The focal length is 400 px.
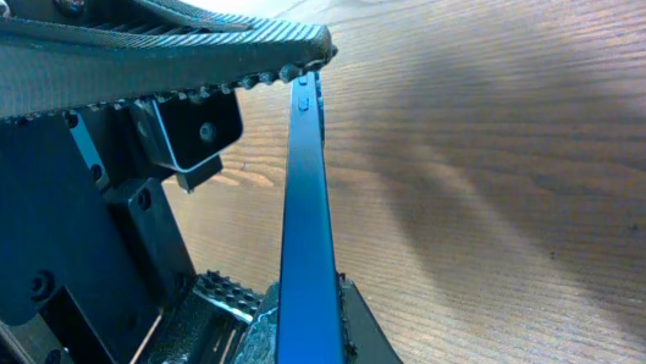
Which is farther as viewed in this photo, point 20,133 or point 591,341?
point 591,341

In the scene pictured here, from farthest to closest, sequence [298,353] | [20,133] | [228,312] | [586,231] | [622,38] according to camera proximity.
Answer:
1. [622,38]
2. [586,231]
3. [228,312]
4. [20,133]
5. [298,353]

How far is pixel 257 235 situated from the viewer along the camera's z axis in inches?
15.27

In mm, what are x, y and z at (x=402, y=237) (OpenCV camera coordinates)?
(55, 39, 284)

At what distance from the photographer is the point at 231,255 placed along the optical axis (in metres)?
0.40

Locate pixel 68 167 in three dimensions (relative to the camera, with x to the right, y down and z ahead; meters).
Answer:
(-0.072, -0.004, 0.107)

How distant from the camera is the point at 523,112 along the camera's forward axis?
0.876 feet

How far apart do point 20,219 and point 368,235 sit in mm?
240

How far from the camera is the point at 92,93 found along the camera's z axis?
0.06 m

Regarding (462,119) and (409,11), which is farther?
(409,11)

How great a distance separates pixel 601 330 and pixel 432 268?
0.09 meters

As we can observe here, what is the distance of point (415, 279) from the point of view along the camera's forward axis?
0.867 ft

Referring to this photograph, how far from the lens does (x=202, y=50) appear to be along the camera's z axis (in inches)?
2.58

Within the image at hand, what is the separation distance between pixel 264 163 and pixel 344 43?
160 mm

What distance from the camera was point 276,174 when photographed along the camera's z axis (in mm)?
410

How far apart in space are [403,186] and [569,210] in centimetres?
10.9

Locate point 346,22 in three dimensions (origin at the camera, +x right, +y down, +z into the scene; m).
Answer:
(0.026, -0.184, 0.453)

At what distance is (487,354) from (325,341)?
18.9 centimetres

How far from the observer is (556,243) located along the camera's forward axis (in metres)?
0.22

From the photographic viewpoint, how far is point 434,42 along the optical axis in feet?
1.14

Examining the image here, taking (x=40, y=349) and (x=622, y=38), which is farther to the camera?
(x=622, y=38)

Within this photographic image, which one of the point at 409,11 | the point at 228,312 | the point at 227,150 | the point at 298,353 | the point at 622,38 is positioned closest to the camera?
the point at 298,353

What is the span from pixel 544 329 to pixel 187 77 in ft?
0.71
